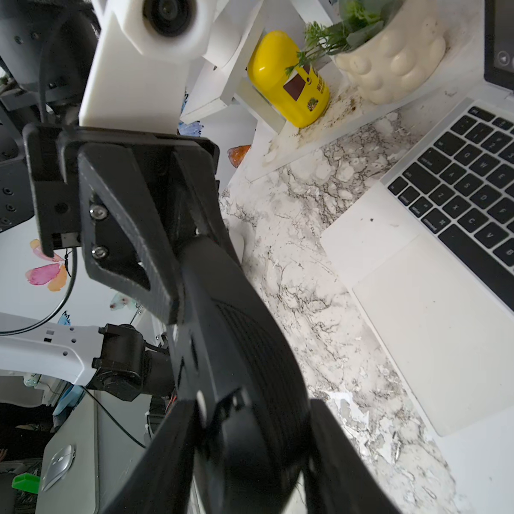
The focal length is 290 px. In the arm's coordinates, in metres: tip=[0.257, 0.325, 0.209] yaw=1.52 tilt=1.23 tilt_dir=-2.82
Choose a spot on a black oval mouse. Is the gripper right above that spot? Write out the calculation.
Black oval mouse: pixel (242, 338)
Going straight down, the gripper lands at: (441, 448)
Gap right in the image ≈ 0.021 m (as if seen from straight overhead; perspective puts the point's pixel left of the landing spot)
Gap up in the image ≈ 0.015 m
Image right, in the arm's axes = (cos(yaw), sin(yaw)) = (cos(1.52), sin(1.52)) = (0.051, 0.999)
Image up, in the arm's axes = (-sin(yaw), cos(yaw)) = (-0.999, 0.051)
Move = gap right · image right + gap up · image up = 0.021 · (0.051, 0.999) + 0.015 · (-0.999, 0.051) = (-0.014, 0.022) m
New position = tip + move = (0.257, 0.325) + (-0.014, 0.022) = (0.243, 0.347) m
Length of the move = √((-0.014)² + 0.022²) = 0.026 m
Lined up (within 0.02 m)? 0.026 ≥ 0.02, so no
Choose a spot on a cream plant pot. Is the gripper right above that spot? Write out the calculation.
Cream plant pot: pixel (389, 61)
Going straight down, the gripper lands at: (441, 448)
Gap right in the image ≈ 0.082 m (as if seen from straight overhead; perspective puts the point's pixel left of the landing spot)
Gap up in the image ≈ 0.313 m
Image right, in the arm's axes = (cos(yaw), sin(yaw)) = (cos(1.52), sin(1.52)) = (0.051, 0.999)
Image up, in the arm's axes = (-sin(yaw), cos(yaw)) = (-0.999, 0.051)
Move = gap right · image right + gap up · image up = 0.082 · (0.051, 0.999) + 0.313 · (-0.999, 0.051) = (-0.309, 0.098) m
New position = tip + move = (0.257, 0.325) + (-0.309, 0.098) = (-0.052, 0.423) m
Length of the move = √((-0.309)² + 0.098²) = 0.324 m
Lined up (within 0.02 m)? 0.324 ≥ 0.02, so no
